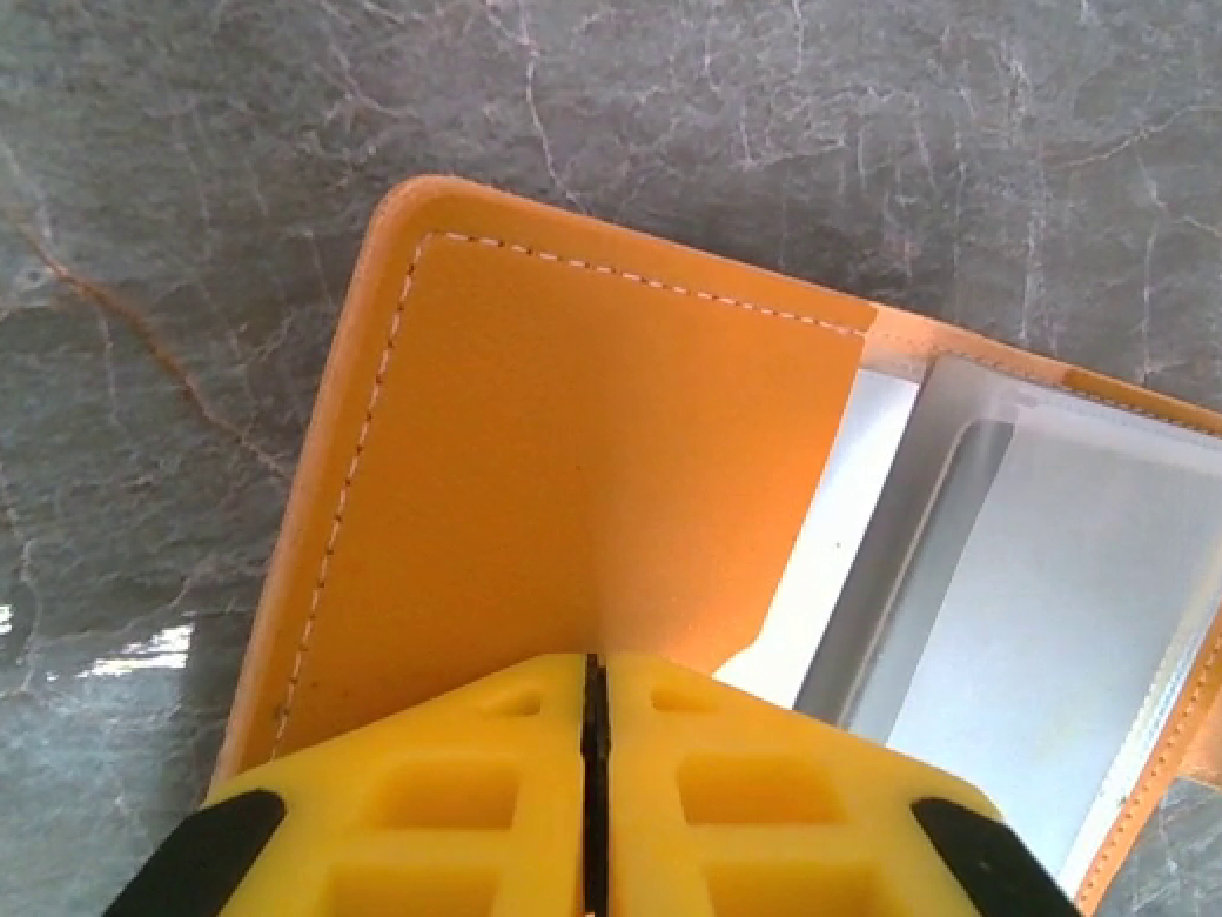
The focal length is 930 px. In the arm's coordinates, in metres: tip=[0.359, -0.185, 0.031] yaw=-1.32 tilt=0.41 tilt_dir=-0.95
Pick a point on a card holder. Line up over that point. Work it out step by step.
Card holder: pixel (576, 417)
Spot straight below the gripper: (536, 603)
Error right in the picture ≈ -0.001 m
Error up in the picture ≈ 0.030 m
Picture right, in the arm's axes = (cos(yaw), sin(yaw)) = (cos(-1.32), sin(-1.32)) = (0.248, -0.969)
Picture up, in the arm's axes = (-sin(yaw), cos(yaw)) = (0.969, 0.248)
Move = error right × picture right + error up × picture up = -0.001 × (0.248, -0.969) + 0.030 × (0.969, 0.248) = (0.029, 0.008) m
Goal = tip + move = (0.359, -0.185) + (0.029, 0.008) = (0.388, -0.177) m
Distance to move = √(0.029² + 0.008²) = 0.030 m
Lined up before the move (within 0.02 m)? 0.030 ≥ 0.02, so no
